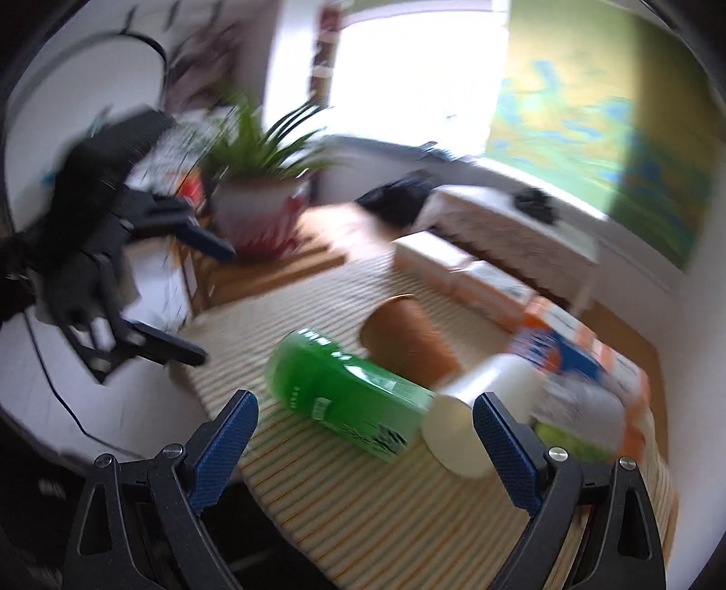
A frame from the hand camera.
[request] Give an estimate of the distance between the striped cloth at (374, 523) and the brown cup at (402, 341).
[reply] 14.9 cm
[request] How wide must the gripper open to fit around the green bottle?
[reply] 5.5 cm
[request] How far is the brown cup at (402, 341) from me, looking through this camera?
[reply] 23.5 cm
